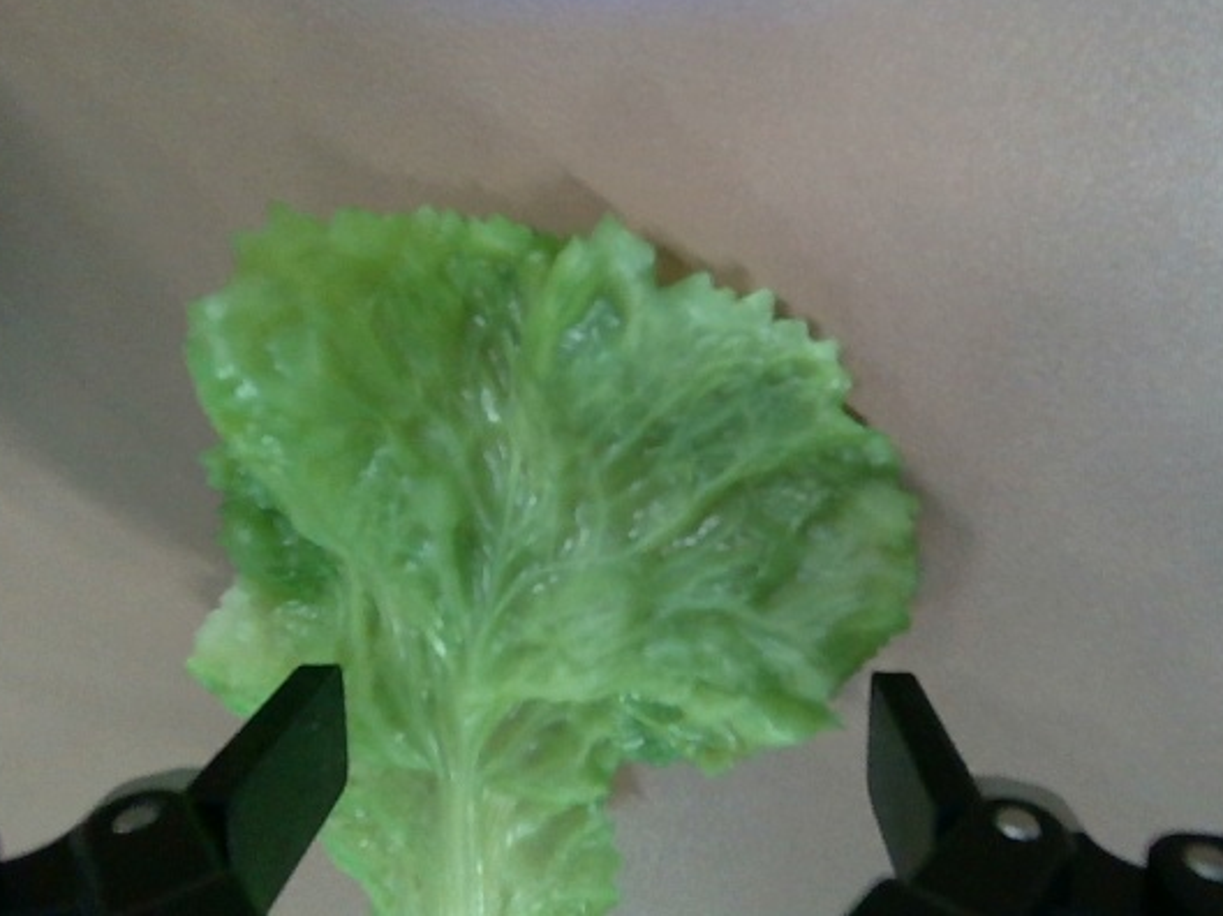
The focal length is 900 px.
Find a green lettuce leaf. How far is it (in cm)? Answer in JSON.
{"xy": [583, 521], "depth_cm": 13.2}
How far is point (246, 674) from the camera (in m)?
0.160
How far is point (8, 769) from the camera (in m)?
0.206
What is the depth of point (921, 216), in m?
0.125
